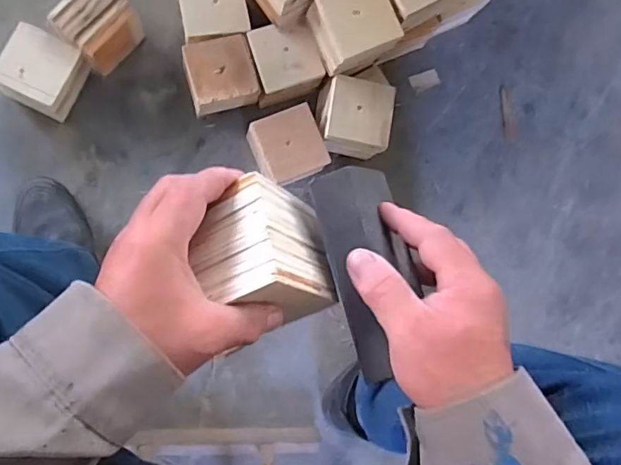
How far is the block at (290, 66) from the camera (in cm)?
77.0
